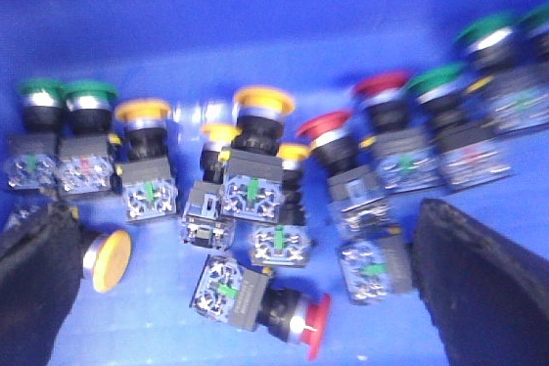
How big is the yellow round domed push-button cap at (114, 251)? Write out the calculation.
Real size ≈ 3.8 cm
Opposite edges: (101, 291), (122, 230)
Apparent size = √((122 − 101)² + (291 − 230)²) = 65 px
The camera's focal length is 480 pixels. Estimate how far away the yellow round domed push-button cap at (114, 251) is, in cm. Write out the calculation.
Depth = focal length × real size ÷ apparent size = 480 × 3.8 ÷ 65 = 28.1 cm
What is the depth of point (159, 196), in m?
0.305
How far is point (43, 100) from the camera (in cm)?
32.6
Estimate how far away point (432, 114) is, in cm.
30.5
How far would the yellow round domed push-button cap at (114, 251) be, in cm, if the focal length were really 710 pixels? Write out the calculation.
Depth = focal length × real size ÷ apparent size = 710 × 3.8 ÷ 65 = 41.5 cm
